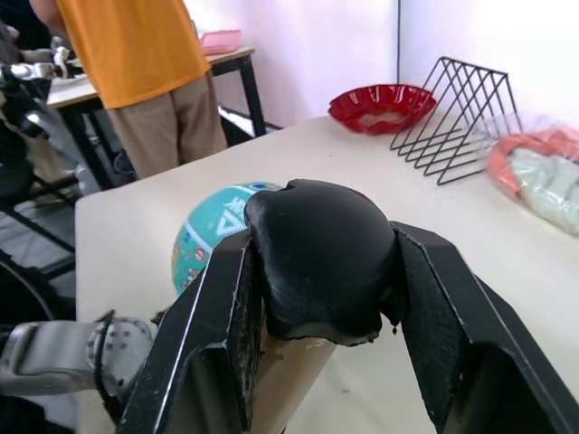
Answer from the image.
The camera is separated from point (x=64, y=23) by 972mm.
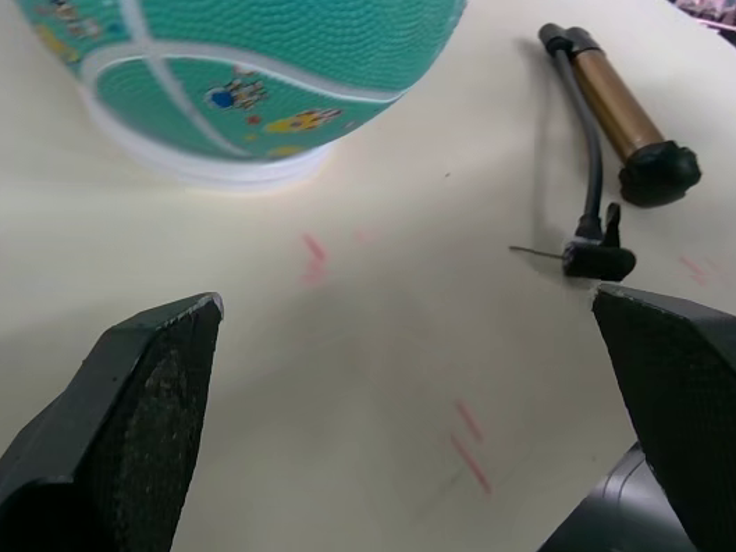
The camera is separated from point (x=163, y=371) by 73mm.
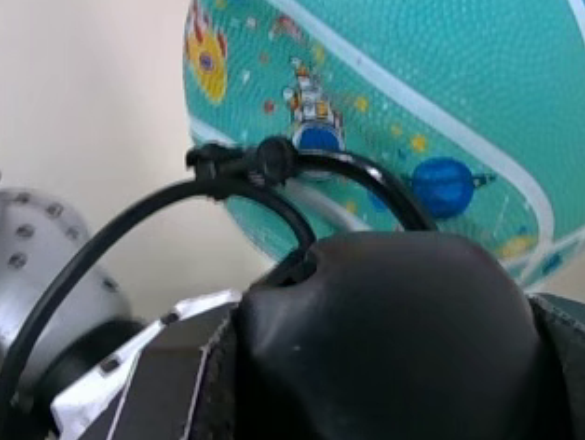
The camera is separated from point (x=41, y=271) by 251mm.
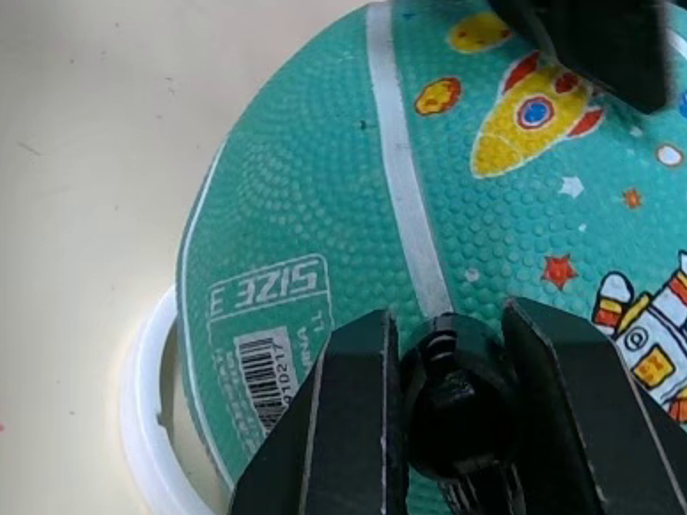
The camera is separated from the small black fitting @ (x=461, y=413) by 85mm.
